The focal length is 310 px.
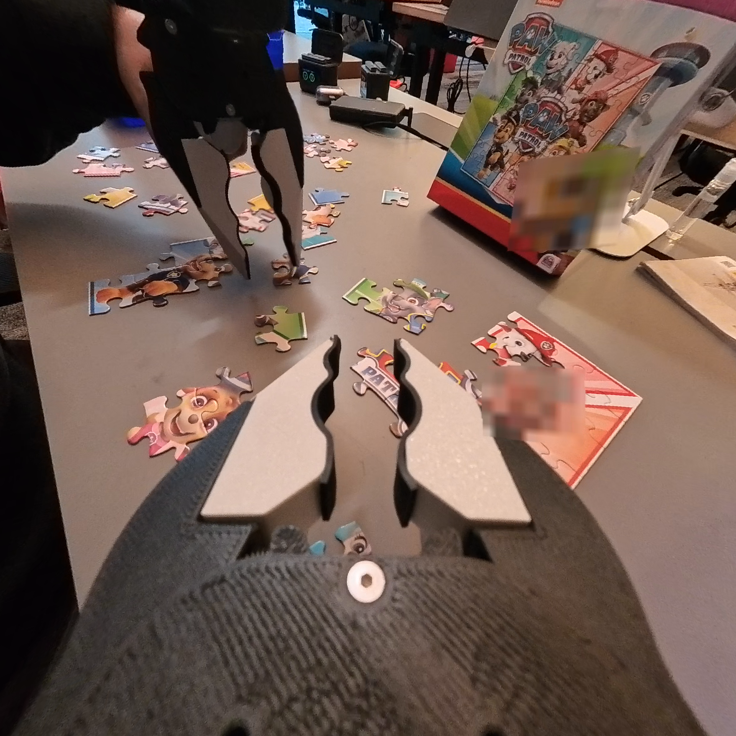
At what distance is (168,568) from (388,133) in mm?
682

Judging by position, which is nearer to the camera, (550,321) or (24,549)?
(24,549)

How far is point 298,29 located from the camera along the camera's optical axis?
2780mm

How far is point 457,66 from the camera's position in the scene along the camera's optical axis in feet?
10.305

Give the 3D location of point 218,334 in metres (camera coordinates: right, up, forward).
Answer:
(-0.117, 0.026, 0.242)

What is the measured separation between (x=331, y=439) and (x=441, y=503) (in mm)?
32

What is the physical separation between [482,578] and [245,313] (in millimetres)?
254

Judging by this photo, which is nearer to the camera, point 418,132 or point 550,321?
point 550,321

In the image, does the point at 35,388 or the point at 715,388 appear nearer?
the point at 35,388

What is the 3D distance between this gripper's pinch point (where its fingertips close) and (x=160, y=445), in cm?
14.3

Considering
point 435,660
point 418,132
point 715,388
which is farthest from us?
point 418,132

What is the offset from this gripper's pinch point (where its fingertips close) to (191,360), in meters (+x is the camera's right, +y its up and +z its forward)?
(-0.128, -0.009, 0.072)

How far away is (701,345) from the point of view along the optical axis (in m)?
0.281

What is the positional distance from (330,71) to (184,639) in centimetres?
86.7

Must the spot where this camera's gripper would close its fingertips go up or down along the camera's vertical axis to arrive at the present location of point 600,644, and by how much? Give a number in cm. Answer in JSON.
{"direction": "down", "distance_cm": 5.3}

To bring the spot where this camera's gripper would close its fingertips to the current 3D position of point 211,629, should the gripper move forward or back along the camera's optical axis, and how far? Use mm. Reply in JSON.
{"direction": "back", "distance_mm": 108}

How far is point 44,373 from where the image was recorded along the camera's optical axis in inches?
8.18

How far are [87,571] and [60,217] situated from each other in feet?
1.158

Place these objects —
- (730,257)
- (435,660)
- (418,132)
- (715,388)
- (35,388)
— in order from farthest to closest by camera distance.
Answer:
(418,132), (730,257), (715,388), (35,388), (435,660)

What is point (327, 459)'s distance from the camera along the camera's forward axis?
7.5cm

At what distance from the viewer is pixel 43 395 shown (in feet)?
0.652

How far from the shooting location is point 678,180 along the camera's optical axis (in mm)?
2474

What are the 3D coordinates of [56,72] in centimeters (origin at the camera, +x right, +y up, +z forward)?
(-22.0, 20.9, 21.8)

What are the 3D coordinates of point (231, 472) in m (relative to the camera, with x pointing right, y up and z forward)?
(-0.032, -0.024, 0.072)

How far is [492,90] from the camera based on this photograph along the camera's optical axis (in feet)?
1.020

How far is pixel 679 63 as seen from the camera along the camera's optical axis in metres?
0.223
